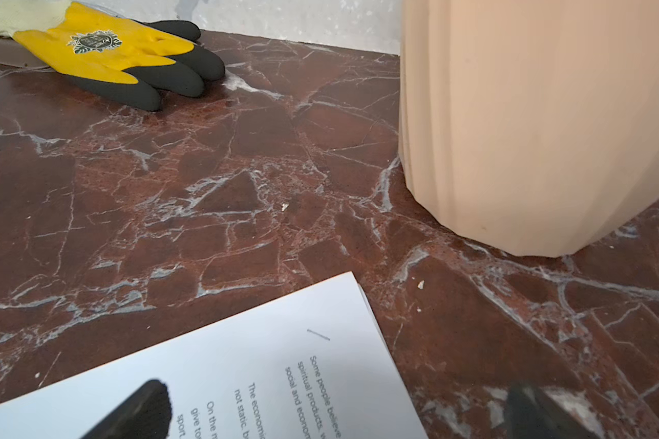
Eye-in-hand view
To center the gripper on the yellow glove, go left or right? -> left
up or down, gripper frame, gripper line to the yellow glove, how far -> up by 54 millimeters
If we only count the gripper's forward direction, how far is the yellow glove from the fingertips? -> 283 millimeters
